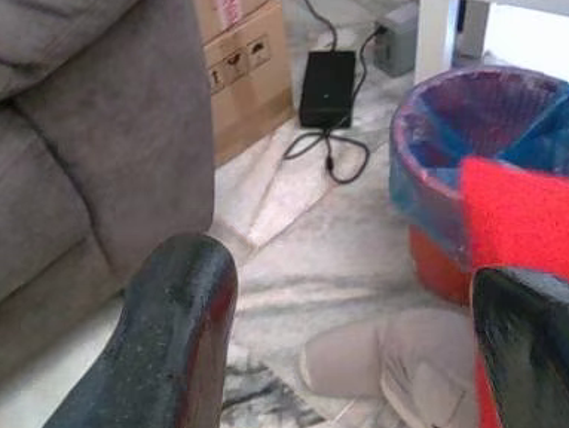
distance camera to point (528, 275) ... 9 centimeters.
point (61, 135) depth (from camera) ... 64 centimeters.
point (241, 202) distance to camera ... 103 centimeters.
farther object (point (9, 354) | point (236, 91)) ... Point (236, 91).
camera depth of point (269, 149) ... 110 centimeters.
